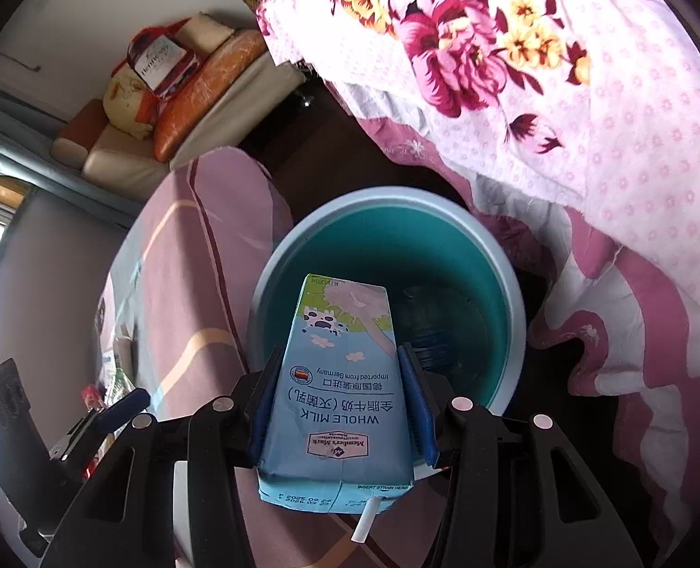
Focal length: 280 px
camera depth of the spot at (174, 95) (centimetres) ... 86.3
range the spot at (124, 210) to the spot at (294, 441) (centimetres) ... 123.7
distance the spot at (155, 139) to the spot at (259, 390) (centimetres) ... 132.0
